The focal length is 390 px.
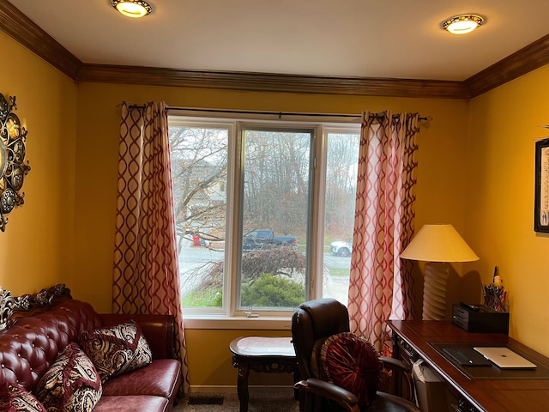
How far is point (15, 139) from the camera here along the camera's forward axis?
2328 mm

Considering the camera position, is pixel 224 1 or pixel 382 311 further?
pixel 382 311

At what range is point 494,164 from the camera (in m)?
2.92

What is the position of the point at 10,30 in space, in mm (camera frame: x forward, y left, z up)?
(2246, 1513, 1006)

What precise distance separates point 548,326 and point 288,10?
235cm

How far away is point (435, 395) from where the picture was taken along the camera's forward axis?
2.29 meters

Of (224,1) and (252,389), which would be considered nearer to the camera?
(224,1)

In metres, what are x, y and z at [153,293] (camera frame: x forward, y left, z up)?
(3.08, 0.95, -0.69)

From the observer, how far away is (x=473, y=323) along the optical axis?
2598mm

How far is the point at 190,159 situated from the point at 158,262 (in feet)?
2.92

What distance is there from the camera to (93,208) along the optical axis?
3176 mm

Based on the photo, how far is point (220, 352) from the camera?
3234mm

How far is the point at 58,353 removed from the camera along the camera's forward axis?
226cm

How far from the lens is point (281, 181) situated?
11.0 ft

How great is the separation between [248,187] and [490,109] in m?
2.00

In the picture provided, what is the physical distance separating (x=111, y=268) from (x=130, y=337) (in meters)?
0.77

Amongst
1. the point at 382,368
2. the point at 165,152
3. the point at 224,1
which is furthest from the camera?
the point at 165,152

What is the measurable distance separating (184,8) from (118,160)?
1.45m

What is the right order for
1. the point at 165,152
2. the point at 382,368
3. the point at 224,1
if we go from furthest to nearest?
the point at 165,152, the point at 382,368, the point at 224,1

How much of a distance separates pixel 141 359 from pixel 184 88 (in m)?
2.07

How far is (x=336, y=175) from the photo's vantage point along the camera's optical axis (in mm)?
3361

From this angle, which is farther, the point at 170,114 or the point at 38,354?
the point at 170,114

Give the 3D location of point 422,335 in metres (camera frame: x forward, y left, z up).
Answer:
(2.54, -0.96, -0.84)
